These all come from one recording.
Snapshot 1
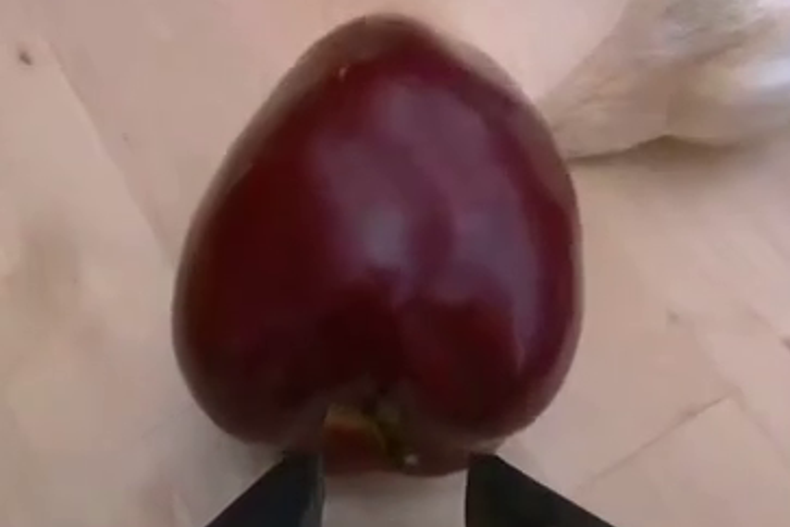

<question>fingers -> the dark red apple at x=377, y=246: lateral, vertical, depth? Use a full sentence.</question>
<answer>The end effector reaches the dark red apple at x=377, y=246 with its fingertips after moving 0.5 centimetres to the left, 3.5 centimetres up and 0.4 centimetres forward.</answer>
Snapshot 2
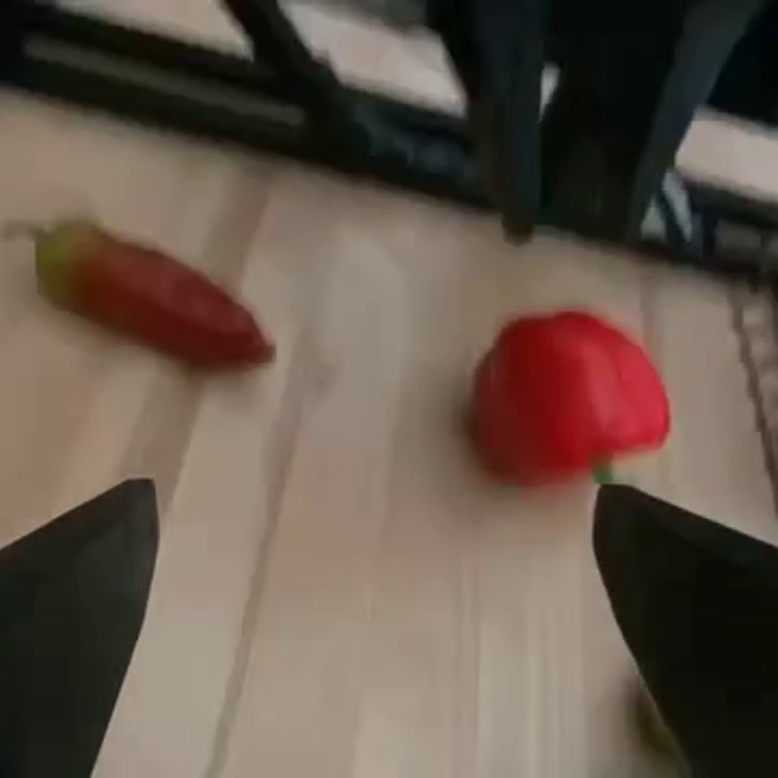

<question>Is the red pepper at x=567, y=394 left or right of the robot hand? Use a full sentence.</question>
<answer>From the hand's current position, the red pepper at x=567, y=394 is to the right.</answer>
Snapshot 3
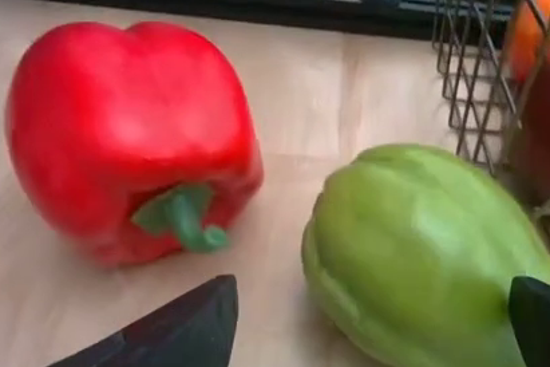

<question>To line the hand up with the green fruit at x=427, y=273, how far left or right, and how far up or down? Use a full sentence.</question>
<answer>Lining the jaws up with the green fruit at x=427, y=273 requires a translation of 1.3 centimetres to the right and 0.3 centimetres up.</answer>
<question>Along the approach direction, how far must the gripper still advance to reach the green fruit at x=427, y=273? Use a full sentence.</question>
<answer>In the pointing direction, the distance still to close between the jaws and the green fruit at x=427, y=273 is 0.6 centimetres.</answer>
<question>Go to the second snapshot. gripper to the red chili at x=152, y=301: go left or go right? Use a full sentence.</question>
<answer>The red chili at x=152, y=301 is positioned to the gripper's left.</answer>
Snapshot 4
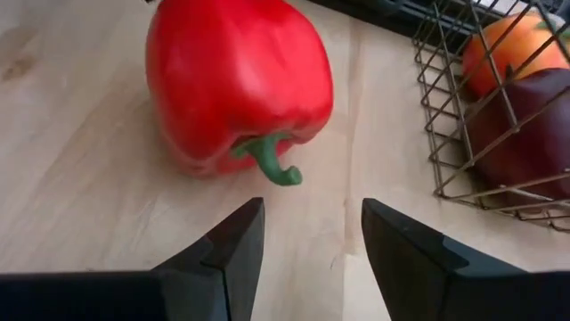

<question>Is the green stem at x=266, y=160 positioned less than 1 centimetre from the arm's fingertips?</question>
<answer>no</answer>
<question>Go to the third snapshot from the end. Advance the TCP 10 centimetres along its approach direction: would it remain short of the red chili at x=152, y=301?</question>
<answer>yes</answer>
